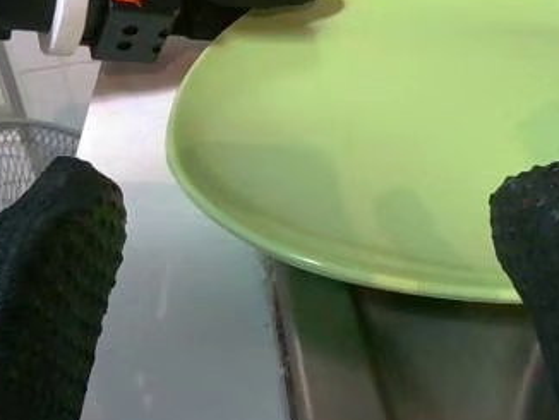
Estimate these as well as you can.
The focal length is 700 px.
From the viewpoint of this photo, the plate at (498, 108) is 24.0 centimetres away.
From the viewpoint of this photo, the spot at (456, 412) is 15.7 centimetres away.
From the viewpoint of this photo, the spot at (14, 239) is 7.5 centimetres away.
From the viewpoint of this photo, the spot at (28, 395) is 7.0 centimetres away.
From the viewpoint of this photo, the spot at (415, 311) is 18.0 centimetres away.
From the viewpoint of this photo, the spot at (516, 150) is 22.1 centimetres away.
